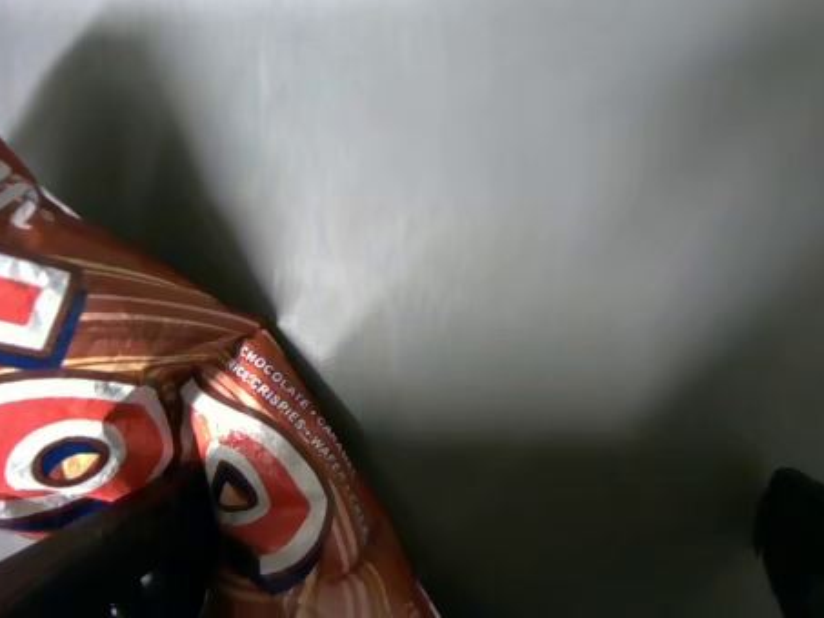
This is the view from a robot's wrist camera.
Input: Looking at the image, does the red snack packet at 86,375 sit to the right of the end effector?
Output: nope
